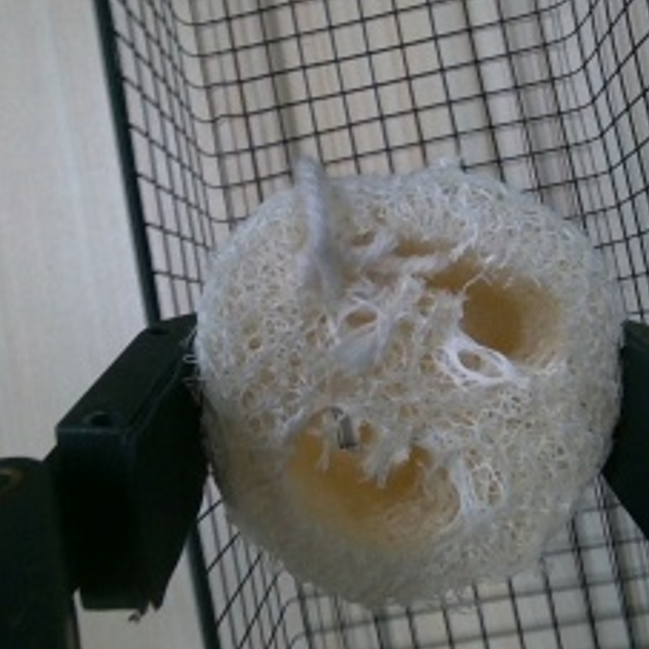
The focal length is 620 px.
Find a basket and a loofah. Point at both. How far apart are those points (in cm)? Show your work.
Basket: at (527, 72), depth ~ 22.9 cm
Loofah: at (407, 335), depth ~ 7.0 cm
Gap in the image plane ~ 10.9 cm
Depth gap = 22.9 - 7.0 = 15.9 cm
Total distance = sqrt(gap in the image plane**2 + depth gap**2) = sqrt(10.9**2 + 15.9**2) = 19.3 cm
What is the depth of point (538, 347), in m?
0.07
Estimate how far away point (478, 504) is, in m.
0.07
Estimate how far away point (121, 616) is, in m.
0.24
